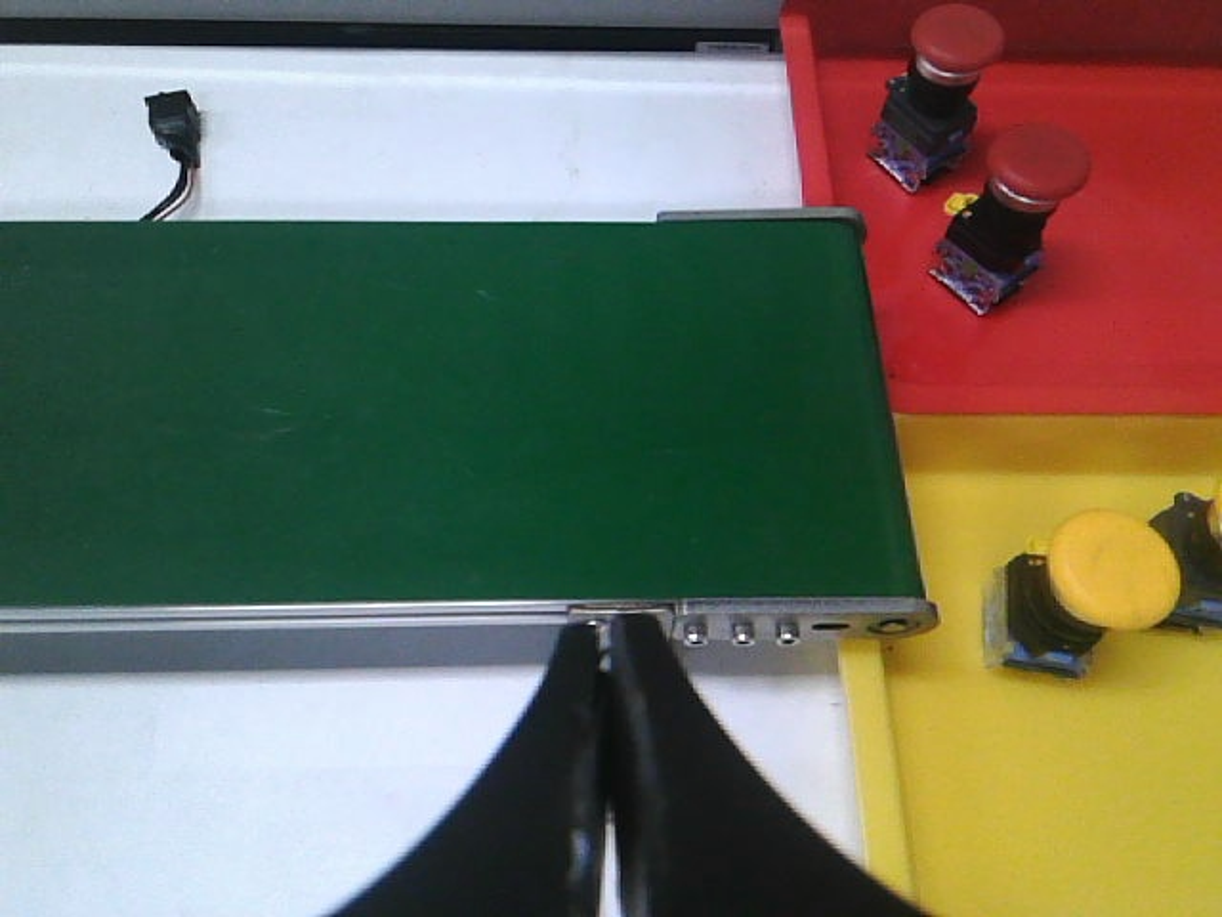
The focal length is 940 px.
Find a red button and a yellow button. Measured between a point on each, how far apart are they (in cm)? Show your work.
Red button: pixel (957, 37), depth: about 39.0 cm
Yellow button: pixel (1114, 572), depth: about 28.3 cm
Gap across the image: about 20.4 cm
Depth gap = 39.0 - 28.3 = 10.7 cm
Distance = sqrt(gap across the image^2 + depth gap^2) = sqrt(20.4^2 + 10.7^2) = 23.0 cm
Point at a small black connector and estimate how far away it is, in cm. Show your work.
Pixel: (172, 109)
Opposite edges: (170, 93), (181, 163)
Size in pixels = sqrt((181 - 170)^2 + (163 - 93)^2) = 71 px
Physical size: about 3.6 cm
Distance = focal length * physical size / size in pixels = 940 * 3.6 / 71 = 47.7 cm
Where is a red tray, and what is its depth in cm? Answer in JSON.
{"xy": [1114, 333], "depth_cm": 41.2}
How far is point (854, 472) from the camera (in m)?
0.306
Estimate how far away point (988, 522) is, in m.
0.371
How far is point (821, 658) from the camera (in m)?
0.345
